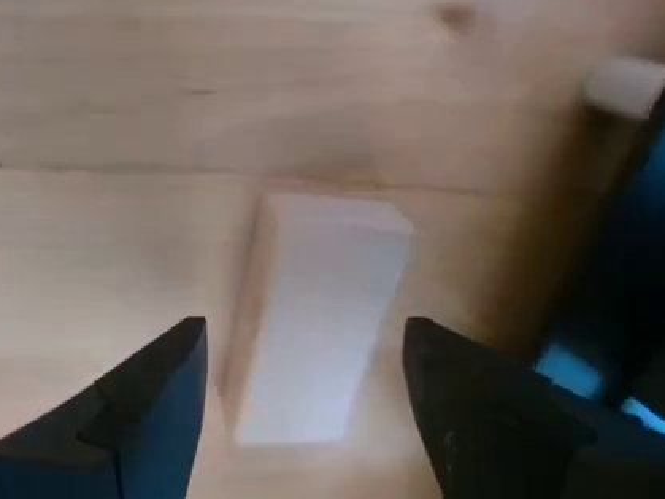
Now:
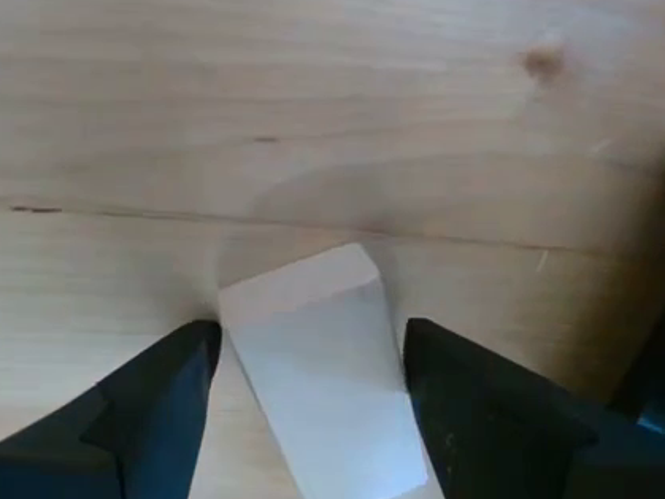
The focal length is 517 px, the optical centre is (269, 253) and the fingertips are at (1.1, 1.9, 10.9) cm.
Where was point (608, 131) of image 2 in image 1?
[521, 79]
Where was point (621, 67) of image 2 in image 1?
[530, 18]
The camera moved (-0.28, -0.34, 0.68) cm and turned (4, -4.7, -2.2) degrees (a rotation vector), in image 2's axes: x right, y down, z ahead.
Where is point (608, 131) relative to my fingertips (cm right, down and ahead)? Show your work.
Same point in image 1: (521, 79)
Lens distortion: small
Corrected for the turn = (521, 79) rotated by (-4, 4.7, 2.2) degrees = (576, 122)
Parallax in x = 576 - 608 = -32 px
Pixels from centre = 576 - 269 = 307 px
Depth = (focal length · move right - pixels from centre · move ahead) / parallax = (517 · (-0.28) - 307 · 0.68) / (-32) = (-144.76 - 208.76) / (-32) = -353.52 / (-32) = 11.0 cm
Right of the camera = (x - centre x) · depth / focal length = (608 - 269) · 11.0 / 517 = 7.2 cm
Down from the camera = (y - centre y) · depth / focal length = (131 - 253) · 11.0 / 517 = -2.6 cm
Offset = (right, down, depth) - fingertips = (7.2, -2.6, 11.0) - (1.1, 1.9, 10.9) = (6.1, -4.5, 0.1) cm
Would the fingertips close on that exact spot? no
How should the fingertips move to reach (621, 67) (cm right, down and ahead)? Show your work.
Same point in image 1: (530, 18)
Lens distortion: small
Corrected for the turn = (530, 18) rotated by (-4, 4.7, 2.2) degrees = (586, 62)
Parallax in x = 586 - 621 = -35 px
Pixels from centre = 586 - 269 = 317 px
Depth = (focal length · move right - pixels from centre · move ahead) / parallax = (517 · (-0.28) - 317 · 0.68) / (-35) = (-144.76 - 215.56) / (-35) = -360.32 / (-35) = 10.3 cm
Right of the camera = (x - centre x) · depth / focal length = (621 - 269) · 10.3 / 517 = 7.0 cm
Down from the camera = (y - centre y) · depth / focal length = (67 - 253) · 10.3 / 517 = -3.7 cm
Offset = (right, down, depth) - fingertips = (7.0, -3.7, 10.3) - (1.1, 1.9, 10.9) = (5.9, -5.6, -0.6) cm
Would the fingertips close on that exact spot? no
